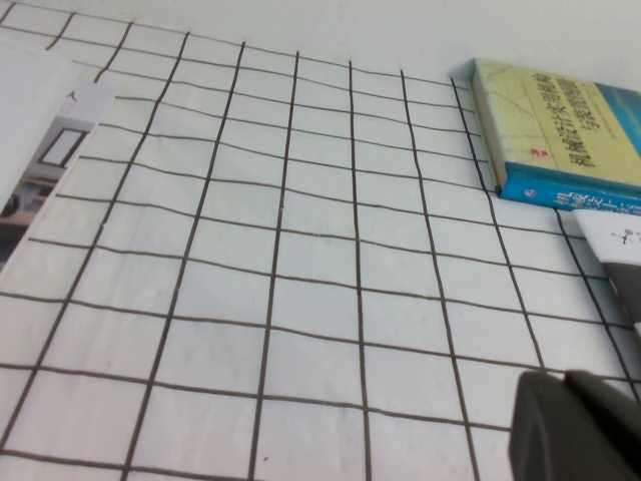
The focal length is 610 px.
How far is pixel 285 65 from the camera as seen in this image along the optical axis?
52.2 cm

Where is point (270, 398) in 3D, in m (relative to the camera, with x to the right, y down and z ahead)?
(-0.022, 0.066, 0.276)

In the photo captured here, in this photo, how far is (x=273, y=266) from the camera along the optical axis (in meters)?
0.339

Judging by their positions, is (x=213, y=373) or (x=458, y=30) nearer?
(x=213, y=373)

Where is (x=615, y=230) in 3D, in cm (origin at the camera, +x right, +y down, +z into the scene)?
(20.2, -1.5, 41.8)

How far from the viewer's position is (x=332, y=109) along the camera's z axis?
19.05 inches

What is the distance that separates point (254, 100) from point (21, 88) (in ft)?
0.529

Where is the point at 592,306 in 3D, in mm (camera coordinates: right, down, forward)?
(164, 32, 367)

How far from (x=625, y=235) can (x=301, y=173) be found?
0.734ft

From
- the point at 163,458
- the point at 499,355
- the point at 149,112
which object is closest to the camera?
the point at 163,458

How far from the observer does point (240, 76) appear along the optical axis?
0.492 meters

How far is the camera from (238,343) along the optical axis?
0.295 metres

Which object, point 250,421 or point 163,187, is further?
point 163,187

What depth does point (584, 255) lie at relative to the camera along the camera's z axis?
0.404 m

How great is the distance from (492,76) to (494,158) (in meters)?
0.116

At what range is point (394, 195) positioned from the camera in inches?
16.23

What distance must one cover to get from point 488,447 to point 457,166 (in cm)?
23.5

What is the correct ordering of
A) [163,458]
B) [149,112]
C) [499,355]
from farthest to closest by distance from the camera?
[149,112] > [499,355] > [163,458]

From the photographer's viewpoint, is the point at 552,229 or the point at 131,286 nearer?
the point at 131,286

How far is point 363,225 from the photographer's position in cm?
38.2

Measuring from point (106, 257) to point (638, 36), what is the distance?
1.647 ft

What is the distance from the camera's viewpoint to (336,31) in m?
0.540

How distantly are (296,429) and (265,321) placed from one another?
0.061 metres
